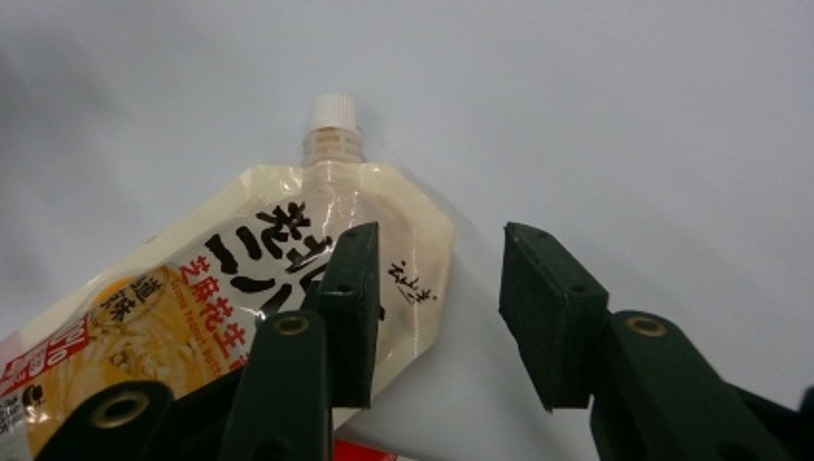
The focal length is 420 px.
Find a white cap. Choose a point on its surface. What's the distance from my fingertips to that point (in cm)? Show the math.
Where the fingertips would meet: at (439, 254), depth ≈ 11.2 cm
White cap: at (335, 108), depth ≈ 15.1 cm
Forward = object depth - fingertip depth = 15.1 - 11.2 = 3.9 cm
Right of the fingertips ≈ -3.5 cm
Down from the fingertips ≈ -5.0 cm
Distance = √(forward² + right² + down²) = √(3.9² + (-3.5)² + (-5.0)²) = 7.2 cm
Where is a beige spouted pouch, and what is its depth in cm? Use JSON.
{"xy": [160, 319], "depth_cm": 12.0}
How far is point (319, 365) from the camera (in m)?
0.060
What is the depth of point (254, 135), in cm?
17.0
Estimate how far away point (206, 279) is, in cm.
12.7
